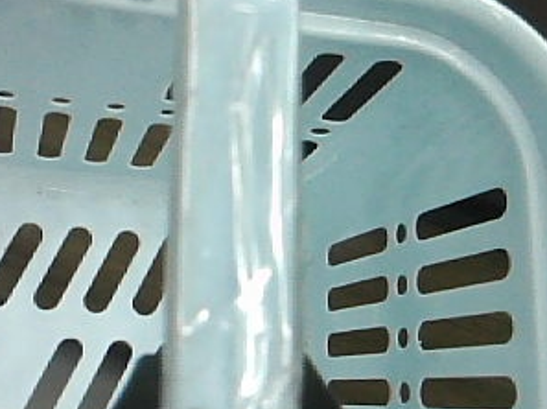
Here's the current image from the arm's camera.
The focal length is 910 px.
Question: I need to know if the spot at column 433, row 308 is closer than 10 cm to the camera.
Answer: No.

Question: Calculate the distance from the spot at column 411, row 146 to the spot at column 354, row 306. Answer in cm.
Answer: 6.9

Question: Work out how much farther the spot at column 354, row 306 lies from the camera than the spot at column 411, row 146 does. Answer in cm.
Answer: 4.4

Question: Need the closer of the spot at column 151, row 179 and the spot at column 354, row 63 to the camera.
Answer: spot at column 354, row 63

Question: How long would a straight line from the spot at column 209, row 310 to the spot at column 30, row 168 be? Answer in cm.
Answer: 23.7

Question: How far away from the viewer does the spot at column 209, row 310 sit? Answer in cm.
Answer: 9.1

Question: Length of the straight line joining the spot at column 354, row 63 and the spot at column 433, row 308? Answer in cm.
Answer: 7.4

